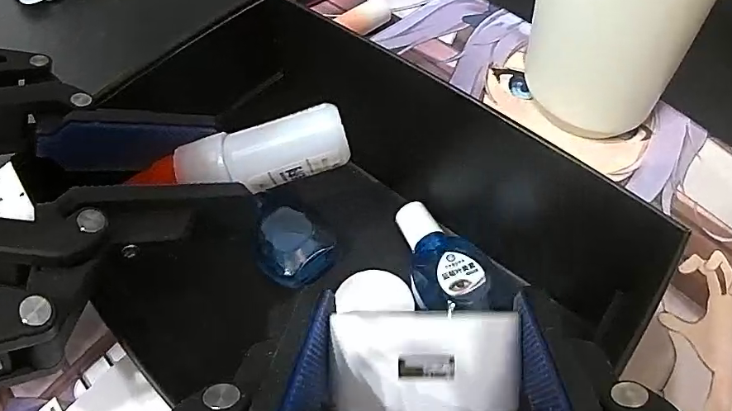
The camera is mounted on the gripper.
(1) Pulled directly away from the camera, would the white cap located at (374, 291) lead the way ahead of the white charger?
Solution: Yes.
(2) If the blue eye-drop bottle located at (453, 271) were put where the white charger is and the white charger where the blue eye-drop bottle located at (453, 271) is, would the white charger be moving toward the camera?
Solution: No.
